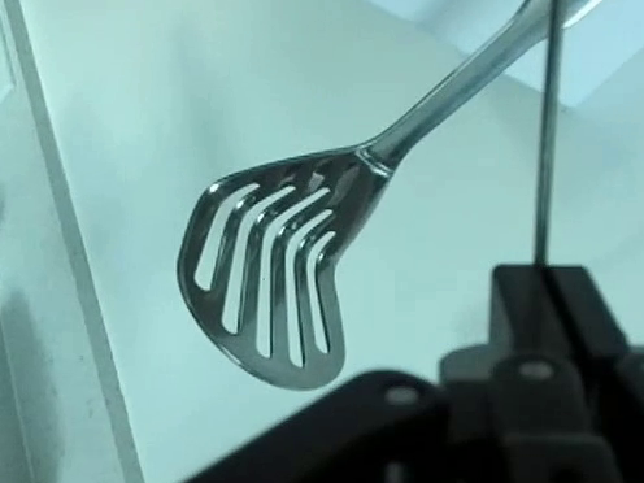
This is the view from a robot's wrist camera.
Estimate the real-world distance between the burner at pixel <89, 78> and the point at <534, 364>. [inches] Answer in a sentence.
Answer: I can't see the burner here.
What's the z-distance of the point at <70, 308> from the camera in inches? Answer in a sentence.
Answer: The depth is 30.1 inches.
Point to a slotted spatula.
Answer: <290, 272>
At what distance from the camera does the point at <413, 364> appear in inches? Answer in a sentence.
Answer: I'd estimate 21.2 inches.
